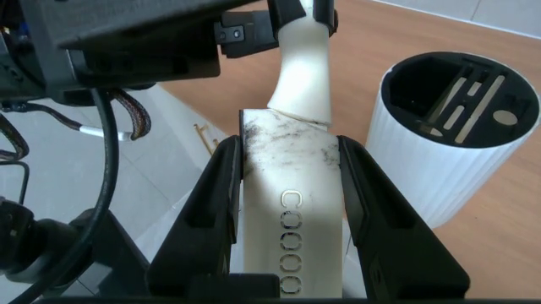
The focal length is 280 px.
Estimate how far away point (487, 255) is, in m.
0.37
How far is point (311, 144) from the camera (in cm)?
14.3
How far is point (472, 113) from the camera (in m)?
0.29
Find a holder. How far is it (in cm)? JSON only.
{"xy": [457, 144], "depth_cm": 26.2}
